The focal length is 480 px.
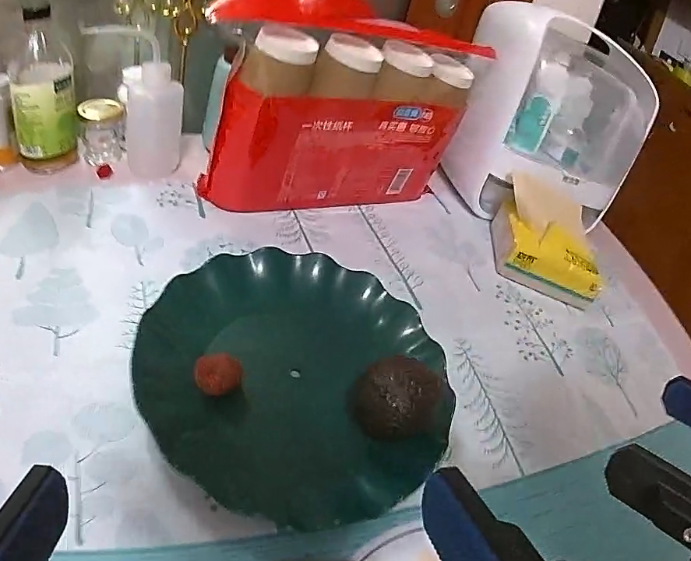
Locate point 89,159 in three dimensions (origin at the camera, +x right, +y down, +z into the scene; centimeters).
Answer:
(-28.9, -15.0, 49.0)

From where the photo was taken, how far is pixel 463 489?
3.98 inches

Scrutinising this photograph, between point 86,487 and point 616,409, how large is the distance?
0.507 meters

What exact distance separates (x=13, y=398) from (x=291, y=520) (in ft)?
0.700

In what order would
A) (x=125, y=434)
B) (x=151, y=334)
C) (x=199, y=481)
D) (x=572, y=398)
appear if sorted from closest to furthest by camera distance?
(x=199, y=481)
(x=125, y=434)
(x=151, y=334)
(x=572, y=398)

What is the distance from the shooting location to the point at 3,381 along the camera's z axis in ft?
0.908

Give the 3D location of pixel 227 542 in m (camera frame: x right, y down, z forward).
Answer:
(-0.067, 0.160, 0.254)

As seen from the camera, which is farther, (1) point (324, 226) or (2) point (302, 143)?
(1) point (324, 226)

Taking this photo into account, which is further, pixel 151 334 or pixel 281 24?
pixel 281 24

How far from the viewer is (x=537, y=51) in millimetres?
468

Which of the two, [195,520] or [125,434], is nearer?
[195,520]

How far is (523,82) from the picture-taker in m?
0.495

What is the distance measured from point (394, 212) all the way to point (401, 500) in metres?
0.365

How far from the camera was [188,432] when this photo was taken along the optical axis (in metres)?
0.286

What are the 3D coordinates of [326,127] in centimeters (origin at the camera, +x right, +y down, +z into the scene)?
(-1.4, -14.5, 44.1)

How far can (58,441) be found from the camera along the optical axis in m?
0.262

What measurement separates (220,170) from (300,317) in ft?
0.567

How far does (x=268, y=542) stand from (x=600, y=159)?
2.035 ft

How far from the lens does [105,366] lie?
31.6 centimetres

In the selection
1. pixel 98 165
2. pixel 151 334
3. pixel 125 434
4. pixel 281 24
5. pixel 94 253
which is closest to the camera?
pixel 125 434

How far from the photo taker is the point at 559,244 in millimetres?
527

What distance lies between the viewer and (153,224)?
1.453ft

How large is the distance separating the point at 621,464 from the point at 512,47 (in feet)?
1.659
